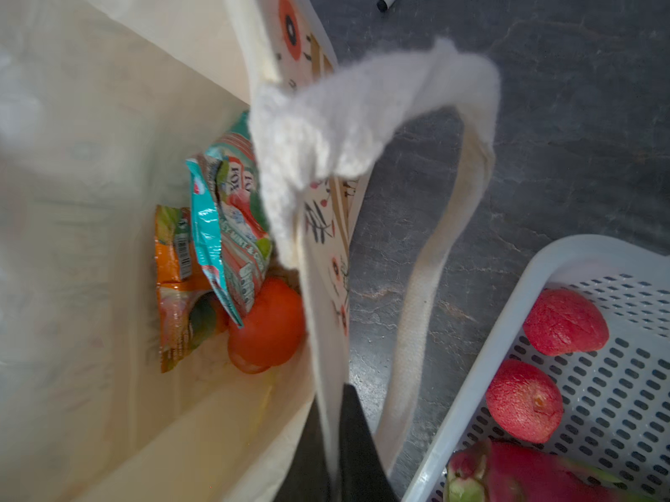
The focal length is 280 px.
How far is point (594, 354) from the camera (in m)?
0.254
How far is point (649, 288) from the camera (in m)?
0.182
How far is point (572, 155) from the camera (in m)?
0.271
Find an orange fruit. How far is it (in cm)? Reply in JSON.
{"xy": [263, 345], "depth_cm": 24.5}
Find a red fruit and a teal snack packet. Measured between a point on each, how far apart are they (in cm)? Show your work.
Red fruit: pixel (524, 398), depth ≈ 22.5 cm
Teal snack packet: pixel (230, 224), depth ≈ 20.6 cm
Offset across the image ≈ 26.1 cm
Depth offset = 22.5 - 20.6 = 1.9 cm
Straight-line distance = √(offset across the image² + depth offset²) = √(26.1² + 1.9²) = 26.2 cm
